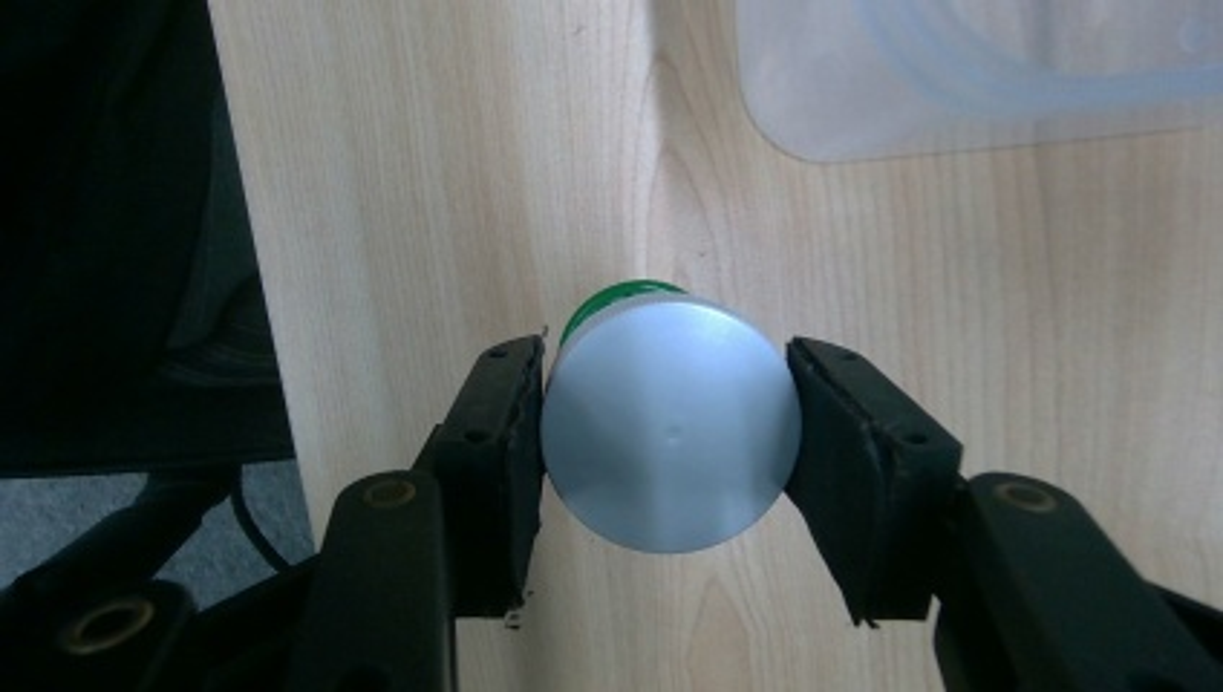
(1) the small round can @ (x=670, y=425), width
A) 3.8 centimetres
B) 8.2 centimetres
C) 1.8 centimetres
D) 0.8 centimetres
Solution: A
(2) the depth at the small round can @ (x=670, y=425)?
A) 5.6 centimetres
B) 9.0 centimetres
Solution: B
